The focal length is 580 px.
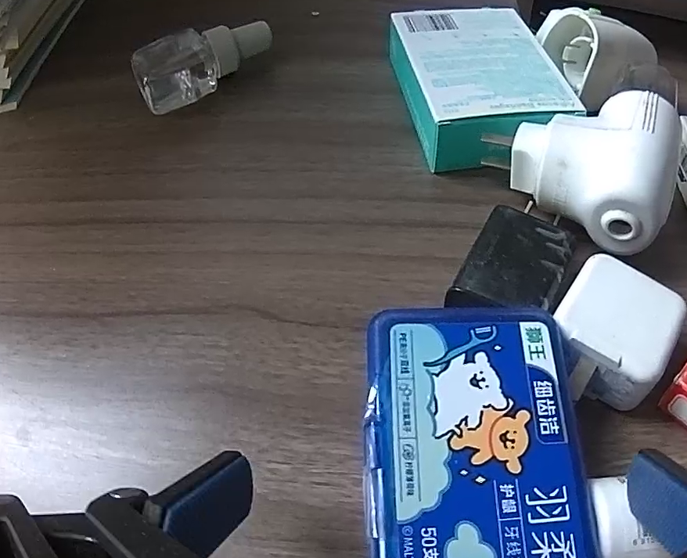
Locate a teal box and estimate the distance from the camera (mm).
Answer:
(480, 75), 249 mm

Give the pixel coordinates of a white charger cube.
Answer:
(617,329)

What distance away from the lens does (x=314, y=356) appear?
0.668 feet

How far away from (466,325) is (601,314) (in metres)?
0.046

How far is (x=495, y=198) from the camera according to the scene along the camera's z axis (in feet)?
0.805

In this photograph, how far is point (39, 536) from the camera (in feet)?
0.267

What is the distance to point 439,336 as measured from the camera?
6.58 inches

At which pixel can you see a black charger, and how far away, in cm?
[512, 259], 19.7 cm

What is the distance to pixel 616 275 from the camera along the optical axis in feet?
0.599

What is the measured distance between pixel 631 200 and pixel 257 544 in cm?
17.1

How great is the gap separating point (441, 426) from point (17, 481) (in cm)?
15.4

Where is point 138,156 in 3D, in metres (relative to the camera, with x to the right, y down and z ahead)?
(-0.104, -0.061, 0.276)

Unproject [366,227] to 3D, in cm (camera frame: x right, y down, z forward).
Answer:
(0.9, -2.1, 23.8)

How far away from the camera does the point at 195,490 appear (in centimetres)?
11.2

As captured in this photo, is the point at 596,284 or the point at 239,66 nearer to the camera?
the point at 596,284

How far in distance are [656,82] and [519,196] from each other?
3.54 inches

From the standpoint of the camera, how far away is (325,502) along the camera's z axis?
0.565ft

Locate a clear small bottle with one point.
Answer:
(187, 59)

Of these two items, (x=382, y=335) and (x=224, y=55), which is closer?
(x=382, y=335)

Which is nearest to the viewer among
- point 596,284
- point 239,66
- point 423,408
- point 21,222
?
point 423,408

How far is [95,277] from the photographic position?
232 millimetres

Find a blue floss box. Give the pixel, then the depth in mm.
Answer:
[480,462], 144 mm
